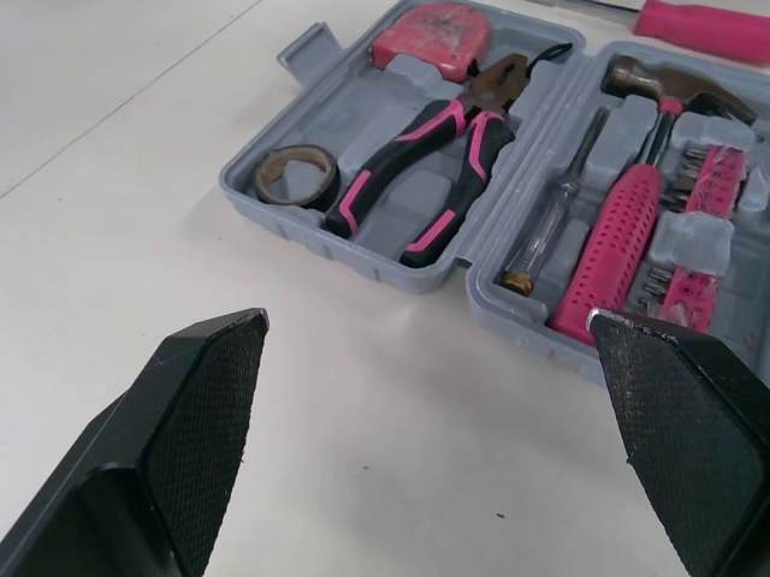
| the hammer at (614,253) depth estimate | 19.7cm |
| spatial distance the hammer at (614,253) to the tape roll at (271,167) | 16.6cm |
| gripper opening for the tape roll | 4.3cm |
